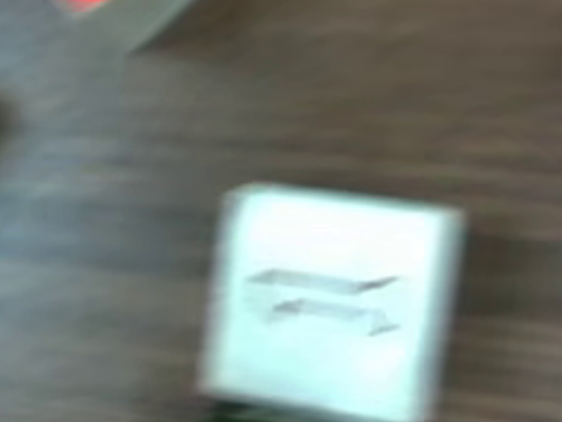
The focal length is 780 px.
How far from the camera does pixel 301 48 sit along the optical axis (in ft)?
0.462

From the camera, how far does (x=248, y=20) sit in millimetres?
141

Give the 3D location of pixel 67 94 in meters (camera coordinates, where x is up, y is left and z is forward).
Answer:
(0.022, 0.041, 0.143)

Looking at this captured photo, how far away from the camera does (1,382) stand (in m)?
0.144

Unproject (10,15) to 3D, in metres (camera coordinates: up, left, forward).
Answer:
(0.038, 0.052, 0.143)

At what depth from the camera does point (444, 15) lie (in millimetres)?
140

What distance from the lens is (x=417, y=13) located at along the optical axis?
140 mm

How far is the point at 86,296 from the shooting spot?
0.470 ft

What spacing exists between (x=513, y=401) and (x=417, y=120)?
50mm

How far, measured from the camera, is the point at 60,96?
143mm

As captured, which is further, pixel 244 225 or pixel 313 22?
pixel 313 22

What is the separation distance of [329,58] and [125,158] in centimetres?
4.1

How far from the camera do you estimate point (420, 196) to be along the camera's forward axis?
140 mm

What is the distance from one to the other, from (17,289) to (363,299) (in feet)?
0.229

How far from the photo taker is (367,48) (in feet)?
0.460

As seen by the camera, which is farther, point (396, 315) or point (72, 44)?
point (72, 44)

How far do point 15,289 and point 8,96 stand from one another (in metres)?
0.038

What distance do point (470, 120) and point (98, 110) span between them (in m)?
0.065

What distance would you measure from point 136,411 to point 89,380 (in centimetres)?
1.1

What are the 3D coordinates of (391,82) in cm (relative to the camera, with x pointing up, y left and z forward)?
(2.2, -1.8, 14.0)
